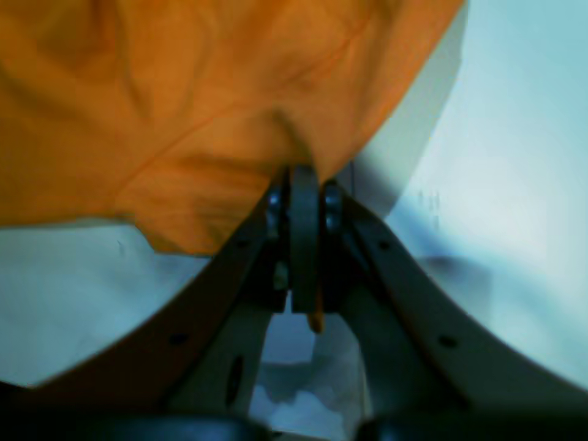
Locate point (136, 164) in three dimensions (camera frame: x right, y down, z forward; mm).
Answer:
(-72, -26, 159)

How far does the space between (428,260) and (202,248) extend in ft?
0.330

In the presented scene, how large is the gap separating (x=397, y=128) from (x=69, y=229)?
0.203 metres

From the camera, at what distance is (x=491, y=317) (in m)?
0.140

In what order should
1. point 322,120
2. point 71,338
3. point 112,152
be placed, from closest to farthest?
point 322,120, point 112,152, point 71,338

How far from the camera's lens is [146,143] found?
0.156 metres

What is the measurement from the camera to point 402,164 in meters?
0.145

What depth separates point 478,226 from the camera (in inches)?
5.43

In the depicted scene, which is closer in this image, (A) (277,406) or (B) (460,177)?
(B) (460,177)

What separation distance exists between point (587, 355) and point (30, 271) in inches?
12.34

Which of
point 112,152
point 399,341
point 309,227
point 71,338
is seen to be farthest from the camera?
point 71,338

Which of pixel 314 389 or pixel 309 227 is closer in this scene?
pixel 309 227

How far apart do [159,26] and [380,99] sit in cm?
9.7

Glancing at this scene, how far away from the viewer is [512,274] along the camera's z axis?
0.136 m

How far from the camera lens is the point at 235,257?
3.21 inches

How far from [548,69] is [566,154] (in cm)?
3.4

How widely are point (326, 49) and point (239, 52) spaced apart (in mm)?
35

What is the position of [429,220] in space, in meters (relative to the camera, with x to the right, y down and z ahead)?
(0.060, 0.000, 0.144)

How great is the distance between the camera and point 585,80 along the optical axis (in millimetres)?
119

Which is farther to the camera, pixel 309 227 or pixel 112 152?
pixel 112 152

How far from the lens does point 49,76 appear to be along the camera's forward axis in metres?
0.163

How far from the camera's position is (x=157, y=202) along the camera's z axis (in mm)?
154

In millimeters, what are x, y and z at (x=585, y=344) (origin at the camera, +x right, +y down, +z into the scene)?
(119, 51, 130)
